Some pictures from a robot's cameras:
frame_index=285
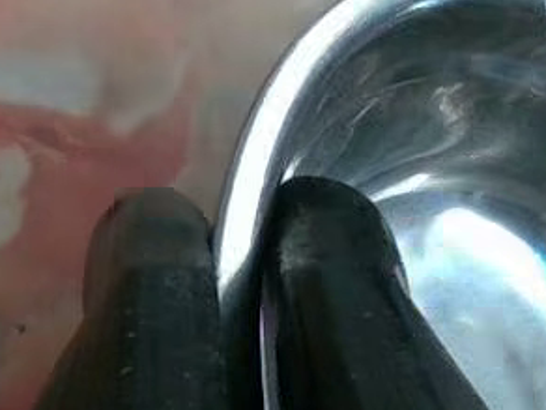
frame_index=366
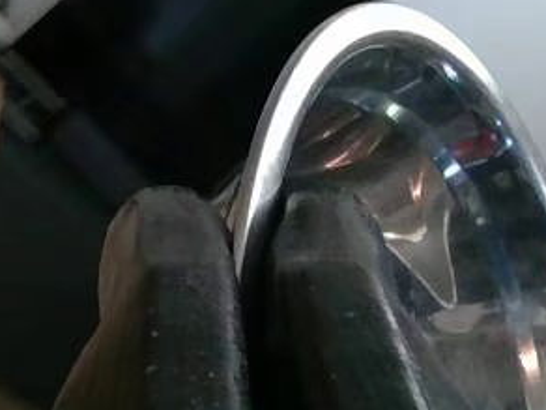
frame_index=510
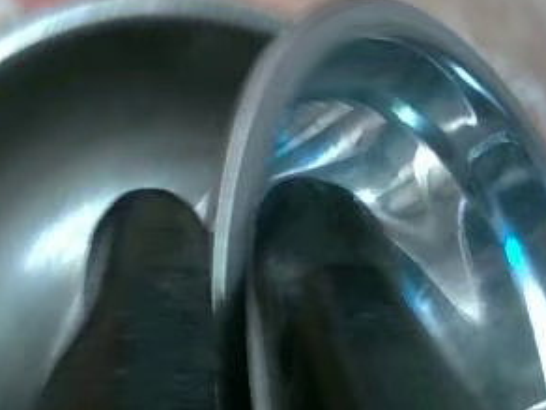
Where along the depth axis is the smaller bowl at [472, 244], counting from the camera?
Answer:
About 18.4 cm.
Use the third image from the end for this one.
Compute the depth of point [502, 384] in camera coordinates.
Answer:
Maybe 16.2 cm.
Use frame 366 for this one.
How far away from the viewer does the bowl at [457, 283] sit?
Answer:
18.8 cm.
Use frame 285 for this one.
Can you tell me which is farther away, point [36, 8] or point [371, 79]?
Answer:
I'd go with point [36, 8].
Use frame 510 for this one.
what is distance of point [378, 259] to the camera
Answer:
Around 8.1 cm.
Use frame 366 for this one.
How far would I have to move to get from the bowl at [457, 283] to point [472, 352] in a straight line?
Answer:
They're about 1.7 cm apart.
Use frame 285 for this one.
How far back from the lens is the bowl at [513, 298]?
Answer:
Roughly 16.7 cm.
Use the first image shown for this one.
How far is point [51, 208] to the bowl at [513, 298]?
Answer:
Looks like 9.8 cm.
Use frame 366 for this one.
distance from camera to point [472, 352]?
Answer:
Around 18.7 cm.
